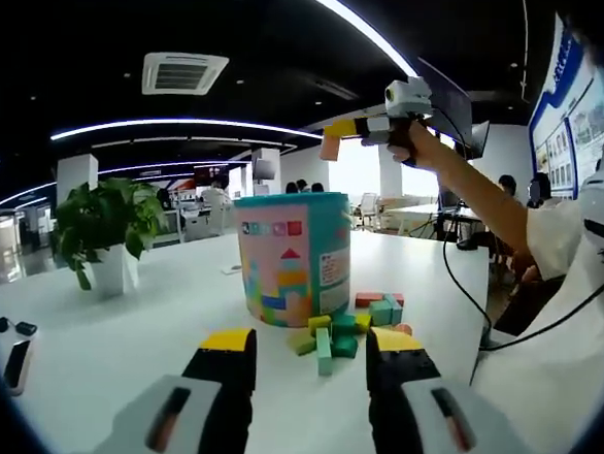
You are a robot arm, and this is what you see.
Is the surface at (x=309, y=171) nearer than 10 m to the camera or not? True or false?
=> True
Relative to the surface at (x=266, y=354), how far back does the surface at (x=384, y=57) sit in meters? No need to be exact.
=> 2.0
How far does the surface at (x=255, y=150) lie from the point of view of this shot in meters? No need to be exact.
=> 6.2
